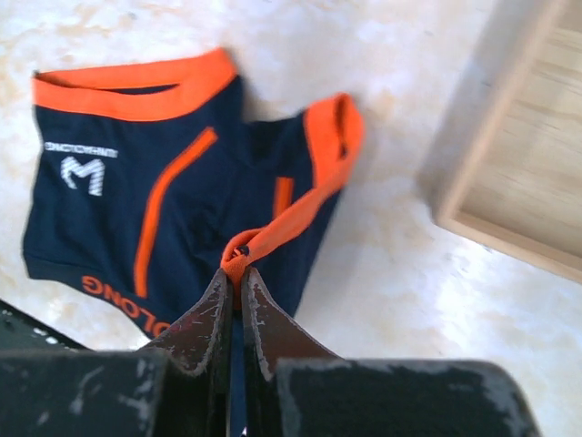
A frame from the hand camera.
Input: If the wooden tray near column 537, row 199 gets towed away from the middle of the image, which side goes first, right or left?
Output: Right
Input: To move the wooden tray near column 537, row 199 off the picture by the shortest route, should it be slid right or left?
Output: Right
